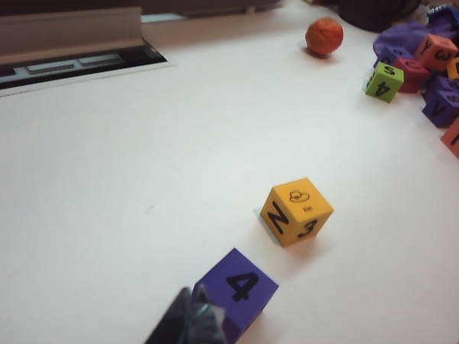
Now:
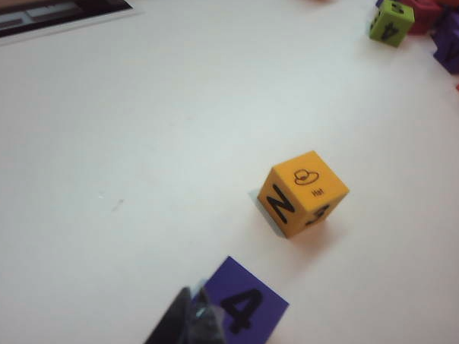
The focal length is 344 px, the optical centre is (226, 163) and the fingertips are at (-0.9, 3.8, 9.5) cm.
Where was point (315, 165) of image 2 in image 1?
[307, 189]
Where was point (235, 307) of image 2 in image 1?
[237, 283]
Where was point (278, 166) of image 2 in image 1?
[277, 187]
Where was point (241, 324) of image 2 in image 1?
[241, 296]
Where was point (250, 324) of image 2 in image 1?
[248, 296]
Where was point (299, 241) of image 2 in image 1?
[293, 251]
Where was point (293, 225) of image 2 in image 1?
[288, 236]
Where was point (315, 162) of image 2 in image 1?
[307, 186]
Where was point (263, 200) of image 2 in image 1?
[264, 215]
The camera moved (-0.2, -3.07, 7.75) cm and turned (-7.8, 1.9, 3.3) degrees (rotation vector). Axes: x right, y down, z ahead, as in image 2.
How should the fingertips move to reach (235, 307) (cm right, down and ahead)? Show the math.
In image 1: (237, 283)
Lens distortion: small
Without the rotation = (237, 283) rotated by (7.8, -1.9, -3.3) degrees = (231, 232)
Parallax in y = 232 - 307 = -75 px
Pixels from centre = 232 - 163 = 69 px
Depth = (focal length × move down - pixels from centre × move ahead) / parallax = (344 × (-3.07) - 69 × 7.75) / (-75) = (-1056.08 - 534.75) / (-75) = -1590.83 / (-75) = 21.2 cm
Right of the camera = (x - centre x) × depth / focal length = (235 - 226) × 21.2 / 344 = 0.6 cm
Down from the camera = (y - centre y) × depth / focal length = (307 - 163) × 21.2 / 344 = 8.9 cm
Offset = (right, down, depth) - fingertips = (0.6, 8.9, 21.2) - (-0.9, 3.8, 9.5) = (1.5, 5.1, 11.7) cm
Between the fingers? no
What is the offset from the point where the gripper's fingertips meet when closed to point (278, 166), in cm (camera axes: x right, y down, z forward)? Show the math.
In image 1: (277, 187)
Lens distortion: small
Without the rotation = (277, 187) rotated by (7.8, -1.9, -3.3) degrees = (265, 137)
Parallax in y = 137 - 166 = -29 px
Pixels from centre = 137 - 163 = -26 px
Depth = (focal length × move down - pixels from centre × move ahead) / parallax = (344 × (-3.07) - (-26) × 7.75) / (-29) = (-1056.08 - (-201.5)) / (-29) = -854.58 / (-29) = 29.5 cm
Right of the camera = (x - centre x) × depth / focal length = (278 - 226) × 29.5 / 344 = 4.5 cm
Down from the camera = (y - centre y) × depth / focal length = (166 - 163) × 29.5 / 344 = 0.3 cm
Offset = (right, down, depth) - fingertips = (4.5, 0.3, 29.5) - (-0.9, 3.8, 9.5) = (5.4, -3.5, 20.0) cm
Between the fingers? no
